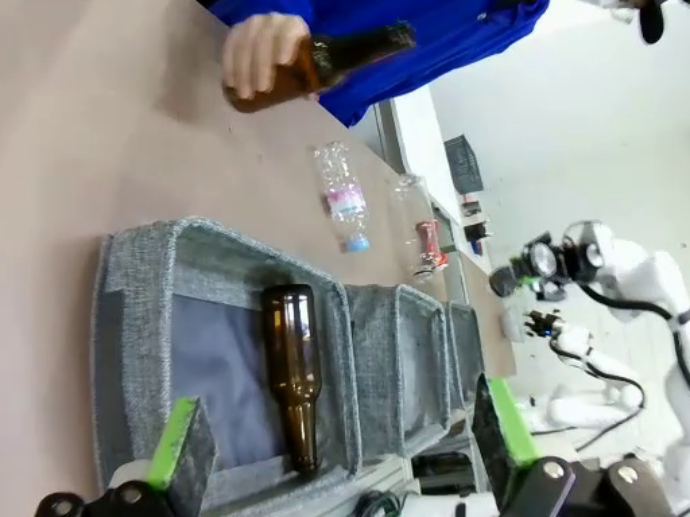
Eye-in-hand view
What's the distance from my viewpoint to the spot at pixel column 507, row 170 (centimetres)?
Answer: About 313.6 cm
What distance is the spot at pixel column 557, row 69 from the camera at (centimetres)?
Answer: About 207.3 cm
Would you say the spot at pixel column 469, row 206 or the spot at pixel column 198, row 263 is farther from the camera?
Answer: The spot at pixel column 469, row 206
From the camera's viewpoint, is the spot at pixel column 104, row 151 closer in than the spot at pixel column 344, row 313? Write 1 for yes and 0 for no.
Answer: 1
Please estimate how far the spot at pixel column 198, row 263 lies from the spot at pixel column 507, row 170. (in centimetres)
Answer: About 303.8 cm
